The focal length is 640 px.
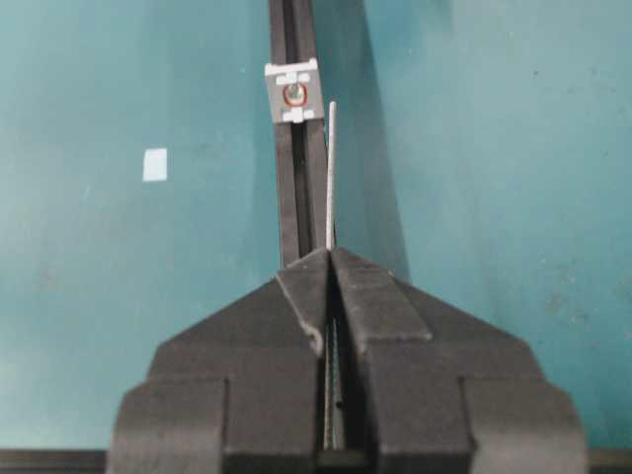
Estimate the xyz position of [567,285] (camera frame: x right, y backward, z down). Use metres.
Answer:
(0.099, -0.248, 0.015)

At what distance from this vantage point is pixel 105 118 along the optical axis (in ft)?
1.027

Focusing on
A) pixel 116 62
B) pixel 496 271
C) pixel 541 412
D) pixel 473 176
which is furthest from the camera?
pixel 116 62

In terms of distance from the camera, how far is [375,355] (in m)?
0.092

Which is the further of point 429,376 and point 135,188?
point 135,188

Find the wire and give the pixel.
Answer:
(332, 174)

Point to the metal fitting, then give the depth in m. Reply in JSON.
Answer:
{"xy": [293, 90], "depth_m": 0.238}

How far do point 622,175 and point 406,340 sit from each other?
8.47 inches

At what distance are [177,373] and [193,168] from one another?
0.218 metres

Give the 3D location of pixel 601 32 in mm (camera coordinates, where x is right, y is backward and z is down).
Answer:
(141, -312, -104)

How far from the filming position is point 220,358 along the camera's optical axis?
0.294ft

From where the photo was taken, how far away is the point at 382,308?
0.361 ft

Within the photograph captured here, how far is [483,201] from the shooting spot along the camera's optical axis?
0.887 feet

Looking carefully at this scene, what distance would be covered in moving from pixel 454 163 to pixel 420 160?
1.5 centimetres

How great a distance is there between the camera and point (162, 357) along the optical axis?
90 mm

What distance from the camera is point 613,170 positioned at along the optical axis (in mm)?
272

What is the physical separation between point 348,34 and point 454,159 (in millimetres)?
94

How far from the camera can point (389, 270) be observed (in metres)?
0.258

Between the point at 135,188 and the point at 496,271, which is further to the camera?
the point at 135,188
